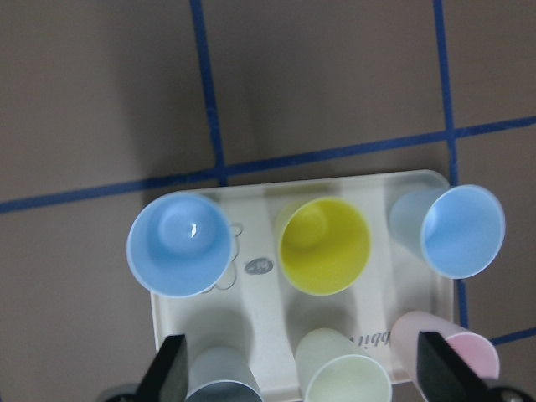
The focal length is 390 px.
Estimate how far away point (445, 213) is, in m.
0.376
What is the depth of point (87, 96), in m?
0.339
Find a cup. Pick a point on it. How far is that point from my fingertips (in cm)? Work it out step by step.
Where the fingertips would meet: at (300, 341), depth ≈ 16.0 cm
Cup: at (453, 226), depth ≈ 36.9 cm
Forward = object depth - fingertip depth = 36.9 - 16.0 = 20.9 cm
Right of the fingertips ≈ 16.2 cm
Down from the fingertips ≈ -3.5 cm
Total distance = sqrt(forward^2 + right^2 + down^2) = sqrt(20.9^2 + 16.2^2 + (-3.5)^2) = 26.7 cm
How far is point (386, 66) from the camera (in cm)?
38.3
